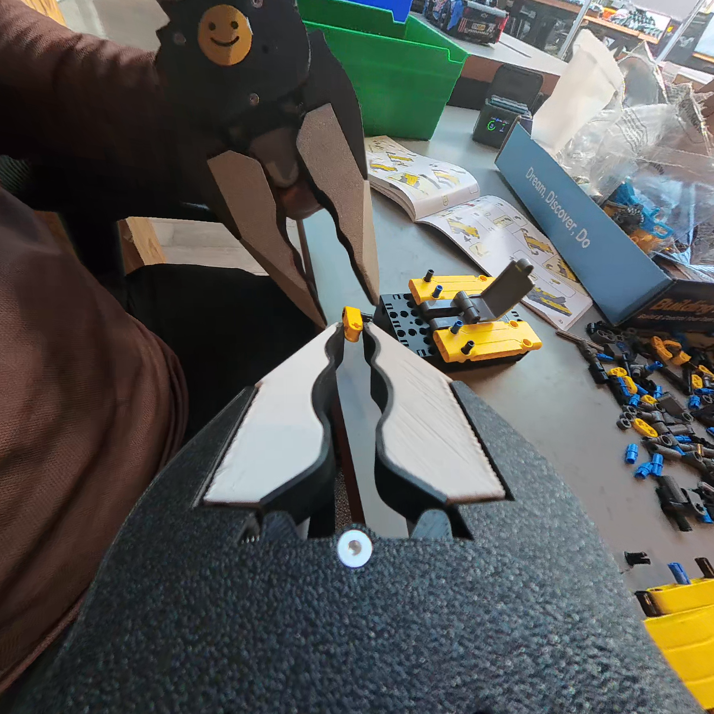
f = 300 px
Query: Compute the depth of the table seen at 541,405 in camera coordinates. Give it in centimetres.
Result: 21.3 cm
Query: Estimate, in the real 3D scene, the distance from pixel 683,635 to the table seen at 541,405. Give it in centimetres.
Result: 12.0 cm
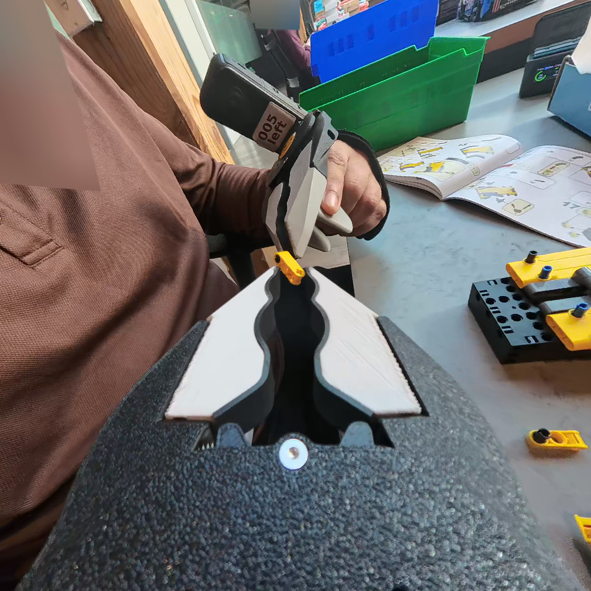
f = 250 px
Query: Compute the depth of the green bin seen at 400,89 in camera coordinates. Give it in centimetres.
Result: 38.9 cm
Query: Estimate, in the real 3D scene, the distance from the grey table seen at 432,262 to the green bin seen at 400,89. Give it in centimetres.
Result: 32.4 cm
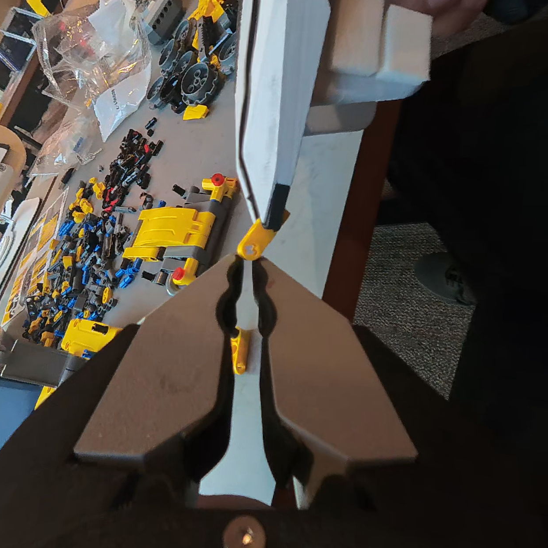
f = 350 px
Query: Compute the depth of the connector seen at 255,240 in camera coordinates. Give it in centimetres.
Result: 12.7 cm
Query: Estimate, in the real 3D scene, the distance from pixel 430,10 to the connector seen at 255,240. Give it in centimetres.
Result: 11.1 cm
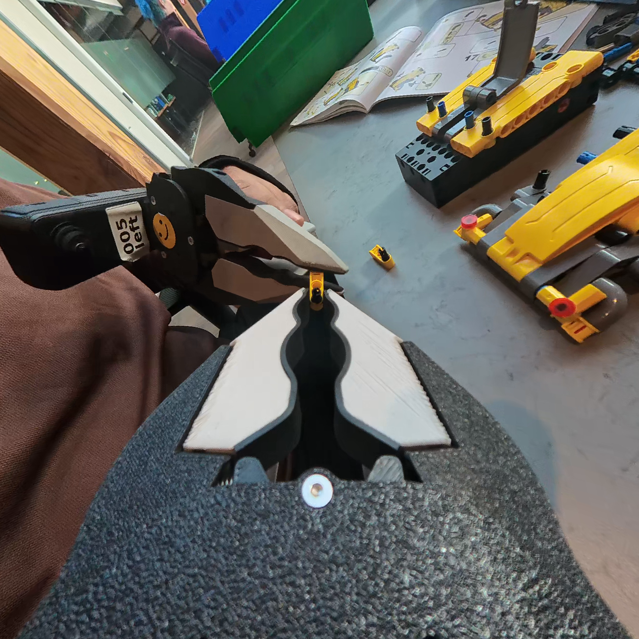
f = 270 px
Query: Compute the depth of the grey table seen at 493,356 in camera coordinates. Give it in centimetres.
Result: 13.1 cm
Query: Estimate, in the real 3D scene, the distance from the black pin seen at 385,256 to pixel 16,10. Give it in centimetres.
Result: 568.6 cm
